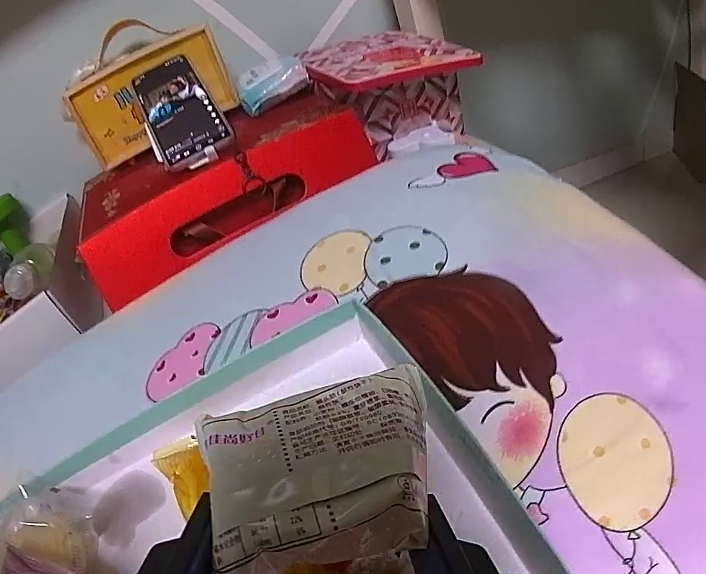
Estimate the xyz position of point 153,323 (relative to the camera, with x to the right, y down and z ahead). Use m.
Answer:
(-0.162, 0.025, 0.336)

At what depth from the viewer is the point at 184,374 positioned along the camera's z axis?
282mm

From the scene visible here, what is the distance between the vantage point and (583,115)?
1.009 metres

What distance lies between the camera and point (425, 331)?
247 mm

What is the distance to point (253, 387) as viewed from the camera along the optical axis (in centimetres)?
24.5

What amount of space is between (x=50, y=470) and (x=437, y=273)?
0.274 m

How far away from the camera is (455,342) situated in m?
0.236

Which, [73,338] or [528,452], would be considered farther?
[73,338]

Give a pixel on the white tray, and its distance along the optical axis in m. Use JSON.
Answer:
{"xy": [305, 340], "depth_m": 0.249}

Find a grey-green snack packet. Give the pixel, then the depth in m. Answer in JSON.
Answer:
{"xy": [316, 463], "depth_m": 0.099}

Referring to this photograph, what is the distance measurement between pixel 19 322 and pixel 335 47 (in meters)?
0.545

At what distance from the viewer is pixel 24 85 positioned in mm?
474

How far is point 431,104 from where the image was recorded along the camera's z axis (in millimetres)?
585

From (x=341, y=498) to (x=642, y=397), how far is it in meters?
0.176

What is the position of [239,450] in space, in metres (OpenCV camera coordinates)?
(-0.029, 0.042, 0.106)

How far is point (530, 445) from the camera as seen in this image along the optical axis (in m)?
0.183

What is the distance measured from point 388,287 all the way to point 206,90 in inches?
13.43

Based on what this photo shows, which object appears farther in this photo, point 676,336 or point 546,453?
point 676,336

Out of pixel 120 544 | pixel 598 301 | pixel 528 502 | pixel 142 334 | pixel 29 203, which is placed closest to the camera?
pixel 528 502
